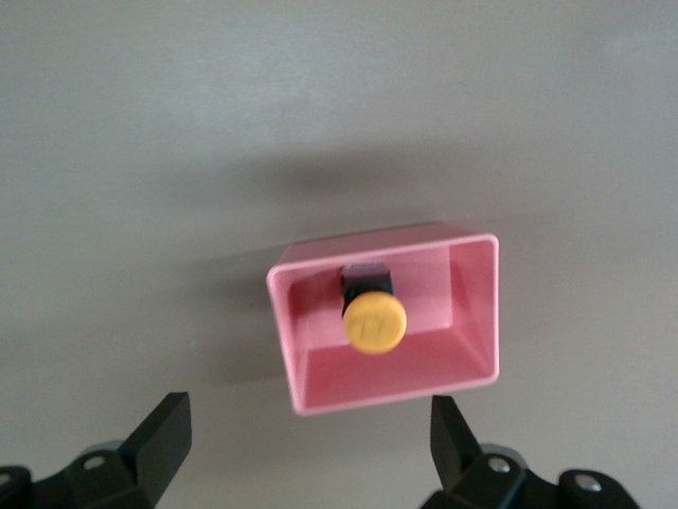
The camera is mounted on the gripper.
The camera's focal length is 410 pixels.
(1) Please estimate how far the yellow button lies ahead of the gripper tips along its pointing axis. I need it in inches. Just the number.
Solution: 3.4
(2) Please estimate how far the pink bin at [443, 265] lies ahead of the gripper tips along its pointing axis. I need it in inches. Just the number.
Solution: 6.7
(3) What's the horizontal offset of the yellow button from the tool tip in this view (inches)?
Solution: 1.3 right
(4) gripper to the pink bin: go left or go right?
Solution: right
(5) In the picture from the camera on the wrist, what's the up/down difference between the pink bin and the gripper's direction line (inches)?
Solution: 1.3 up
